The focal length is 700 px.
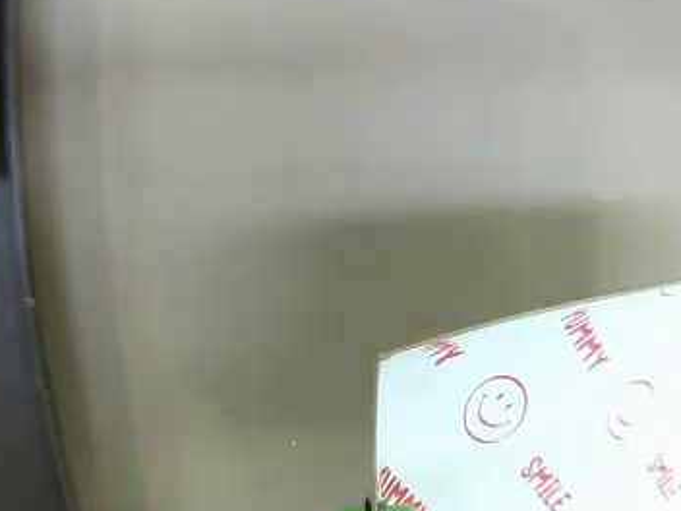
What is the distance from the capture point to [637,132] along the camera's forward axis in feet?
0.770

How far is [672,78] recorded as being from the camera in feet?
0.760

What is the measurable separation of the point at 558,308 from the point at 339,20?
123mm

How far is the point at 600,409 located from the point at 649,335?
0.070ft

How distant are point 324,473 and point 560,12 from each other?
0.186 meters

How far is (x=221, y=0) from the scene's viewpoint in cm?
21.8

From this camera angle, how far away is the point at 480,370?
15.0cm

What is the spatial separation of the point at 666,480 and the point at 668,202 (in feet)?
0.377

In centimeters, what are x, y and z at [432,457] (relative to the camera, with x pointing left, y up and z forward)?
(-2.1, -4.5, 15.3)

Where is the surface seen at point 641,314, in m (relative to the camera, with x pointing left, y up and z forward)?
(-0.071, -0.013, 0.155)

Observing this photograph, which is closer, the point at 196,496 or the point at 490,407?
the point at 490,407

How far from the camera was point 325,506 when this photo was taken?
0.254 meters

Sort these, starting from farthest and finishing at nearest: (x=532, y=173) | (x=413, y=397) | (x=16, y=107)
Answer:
(x=532, y=173) → (x=16, y=107) → (x=413, y=397)

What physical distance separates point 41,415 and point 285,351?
3.69 inches

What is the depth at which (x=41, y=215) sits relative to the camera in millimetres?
227

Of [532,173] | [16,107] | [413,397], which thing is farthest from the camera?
[532,173]

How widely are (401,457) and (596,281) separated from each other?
128mm

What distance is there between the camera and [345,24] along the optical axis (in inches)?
8.73

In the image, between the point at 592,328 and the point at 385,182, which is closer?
the point at 592,328

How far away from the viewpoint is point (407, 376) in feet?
0.484

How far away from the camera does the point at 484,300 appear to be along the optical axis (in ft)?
0.798

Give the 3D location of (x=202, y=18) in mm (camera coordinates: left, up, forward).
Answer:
(46, 78, 218)

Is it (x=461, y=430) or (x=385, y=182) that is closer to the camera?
(x=461, y=430)
